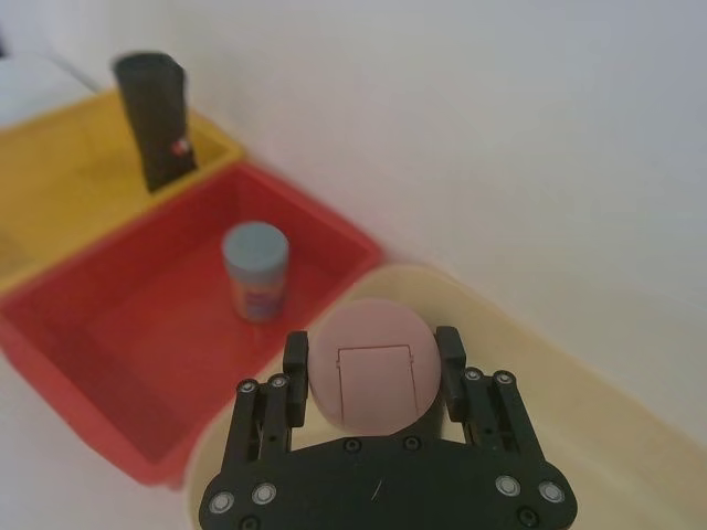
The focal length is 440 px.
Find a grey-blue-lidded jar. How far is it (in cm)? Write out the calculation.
Location: (256, 248)
Endpoints: (228, 272), (286, 272)
Size in the image = 286 - 228 = 58 px
Real size ≈ 4.4 cm
Distance from the camera = focal length × real size / size in the image = 440 × 4.4 / 58 = 33.4 cm
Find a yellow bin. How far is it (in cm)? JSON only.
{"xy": [72, 184], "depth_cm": 45.1}
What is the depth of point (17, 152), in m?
0.410
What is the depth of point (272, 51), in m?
0.353
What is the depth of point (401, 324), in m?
0.168
